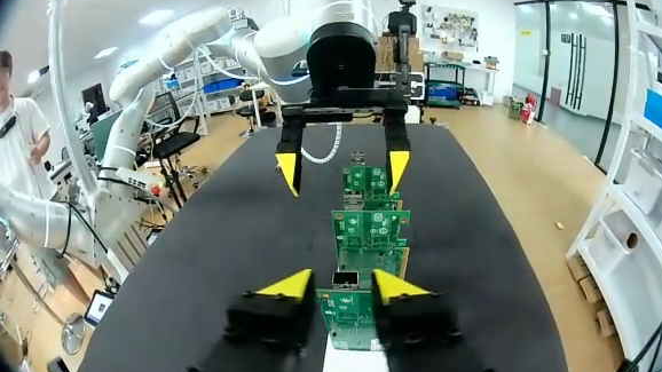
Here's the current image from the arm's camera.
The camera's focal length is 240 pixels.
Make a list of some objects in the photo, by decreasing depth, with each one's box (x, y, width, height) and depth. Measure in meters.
- blue plastic bin: [203, 78, 40, 16]; 3.825 m
- cardboard box: [441, 50, 23, 12]; 3.458 m
- black office chair: [236, 89, 40, 48]; 2.430 m
- black office chair: [152, 93, 48, 115]; 1.481 m
- green circuit board: [316, 153, 94, 197]; 0.207 m

